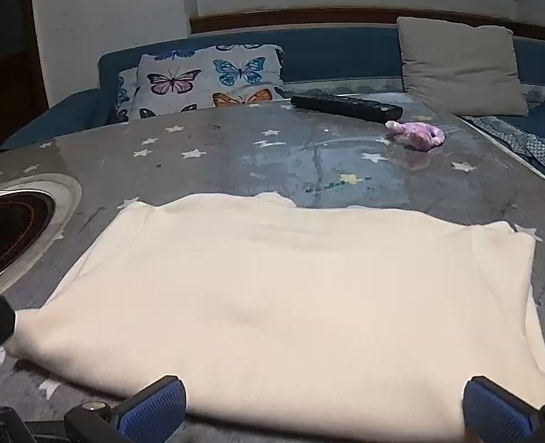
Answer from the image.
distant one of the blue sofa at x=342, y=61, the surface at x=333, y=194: the blue sofa at x=342, y=61
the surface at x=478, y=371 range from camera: 0.144 m
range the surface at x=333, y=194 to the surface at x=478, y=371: 0.224 m
